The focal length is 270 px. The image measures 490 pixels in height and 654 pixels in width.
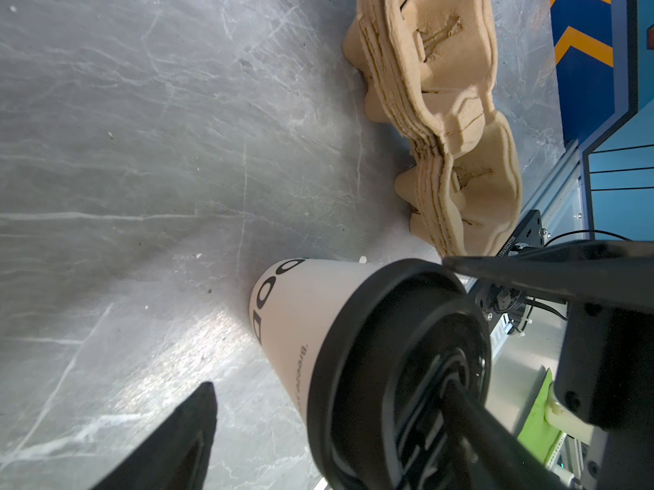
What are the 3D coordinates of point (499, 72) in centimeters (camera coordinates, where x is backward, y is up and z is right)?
(-33.1, 19.8, 21.2)

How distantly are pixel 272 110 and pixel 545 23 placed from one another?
0.46 metres

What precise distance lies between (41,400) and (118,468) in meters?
0.12

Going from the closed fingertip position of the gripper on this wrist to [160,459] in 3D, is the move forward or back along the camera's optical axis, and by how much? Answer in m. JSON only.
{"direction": "back", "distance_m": 0.032}

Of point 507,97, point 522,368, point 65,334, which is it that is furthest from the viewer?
point 522,368

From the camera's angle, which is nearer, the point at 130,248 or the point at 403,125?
the point at 130,248

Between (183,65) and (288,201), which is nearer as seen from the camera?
(183,65)

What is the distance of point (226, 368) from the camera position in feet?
0.59

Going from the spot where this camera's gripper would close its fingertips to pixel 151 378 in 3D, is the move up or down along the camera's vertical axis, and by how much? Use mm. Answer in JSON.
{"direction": "down", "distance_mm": 21}

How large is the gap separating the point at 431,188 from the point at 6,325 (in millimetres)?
236

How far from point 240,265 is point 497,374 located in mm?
413

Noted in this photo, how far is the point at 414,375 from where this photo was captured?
0.09 meters

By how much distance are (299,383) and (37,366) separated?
12.7 centimetres

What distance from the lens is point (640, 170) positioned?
1.527ft

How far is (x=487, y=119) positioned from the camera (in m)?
0.21

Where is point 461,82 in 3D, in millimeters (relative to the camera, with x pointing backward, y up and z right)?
(-210, 119, 105)

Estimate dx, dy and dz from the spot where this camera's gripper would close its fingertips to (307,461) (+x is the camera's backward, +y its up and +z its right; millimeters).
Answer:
(-127, -113, -17)

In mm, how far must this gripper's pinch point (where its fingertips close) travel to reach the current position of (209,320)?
105

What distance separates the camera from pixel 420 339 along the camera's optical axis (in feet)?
0.29

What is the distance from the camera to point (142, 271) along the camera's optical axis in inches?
5.85

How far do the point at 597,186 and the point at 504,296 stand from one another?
358 mm

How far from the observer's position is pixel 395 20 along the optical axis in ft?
0.47

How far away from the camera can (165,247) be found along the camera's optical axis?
0.505 ft

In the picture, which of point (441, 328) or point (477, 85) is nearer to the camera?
point (441, 328)

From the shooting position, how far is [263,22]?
17.1cm

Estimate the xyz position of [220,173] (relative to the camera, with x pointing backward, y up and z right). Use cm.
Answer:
(-16.6, 4.0, -6.4)

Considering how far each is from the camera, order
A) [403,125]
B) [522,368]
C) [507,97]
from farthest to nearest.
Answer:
[522,368], [507,97], [403,125]
